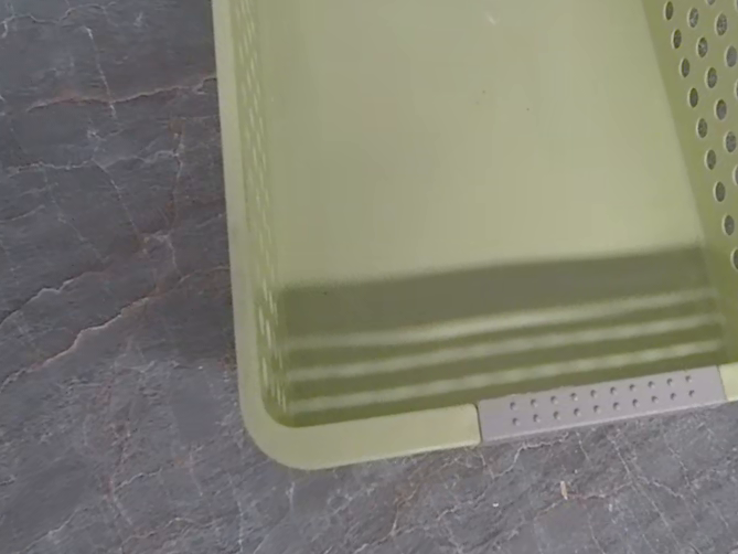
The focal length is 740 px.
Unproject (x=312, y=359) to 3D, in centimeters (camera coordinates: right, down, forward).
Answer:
(-1.9, 2.9, 30.0)

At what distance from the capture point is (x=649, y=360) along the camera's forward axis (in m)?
0.304

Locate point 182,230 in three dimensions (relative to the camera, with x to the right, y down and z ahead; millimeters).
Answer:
(-73, -19, 317)

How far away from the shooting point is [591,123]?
335 mm

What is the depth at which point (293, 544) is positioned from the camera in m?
0.283

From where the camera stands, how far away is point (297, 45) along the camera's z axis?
34.1 cm

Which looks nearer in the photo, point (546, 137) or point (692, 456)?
point (692, 456)

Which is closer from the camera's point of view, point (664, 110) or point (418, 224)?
point (418, 224)

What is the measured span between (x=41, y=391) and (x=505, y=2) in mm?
254

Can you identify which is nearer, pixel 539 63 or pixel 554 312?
pixel 554 312

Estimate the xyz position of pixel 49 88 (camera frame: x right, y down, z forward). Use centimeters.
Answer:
(-13.1, -7.5, 33.4)

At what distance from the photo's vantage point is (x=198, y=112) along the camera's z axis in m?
0.333

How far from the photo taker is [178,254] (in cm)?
31.4

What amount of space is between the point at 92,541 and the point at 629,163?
261 mm

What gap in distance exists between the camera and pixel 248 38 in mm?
297

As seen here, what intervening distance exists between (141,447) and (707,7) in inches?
11.25

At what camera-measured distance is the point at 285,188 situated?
1.052 ft

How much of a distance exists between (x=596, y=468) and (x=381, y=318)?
4.11 inches

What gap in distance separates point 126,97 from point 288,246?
9.5 centimetres

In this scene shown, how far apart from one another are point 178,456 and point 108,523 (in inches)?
1.19

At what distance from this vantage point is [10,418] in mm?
294
